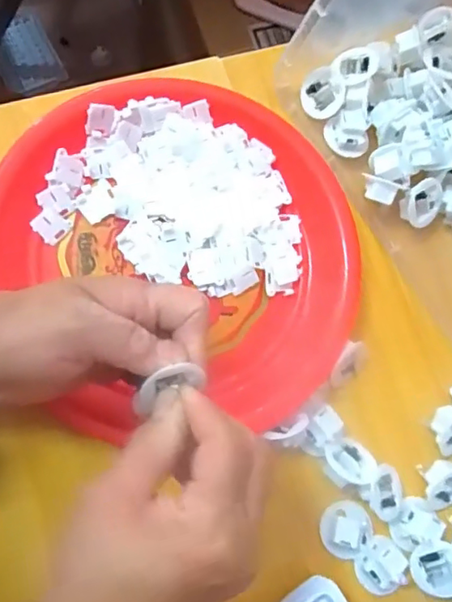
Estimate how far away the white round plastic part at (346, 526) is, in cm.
34.3
